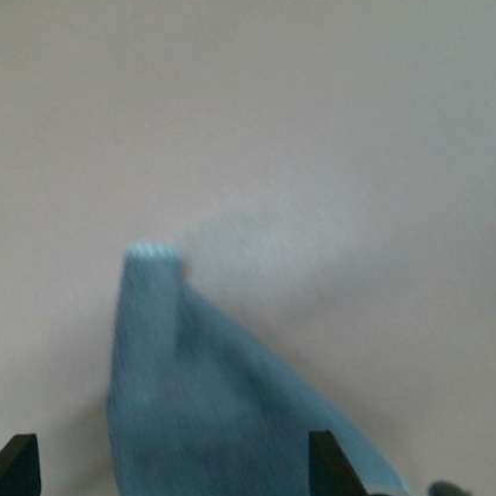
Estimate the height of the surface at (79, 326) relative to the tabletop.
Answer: 0.000 m
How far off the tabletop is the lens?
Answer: 0.259 m
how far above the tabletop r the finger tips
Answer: 0.091 m
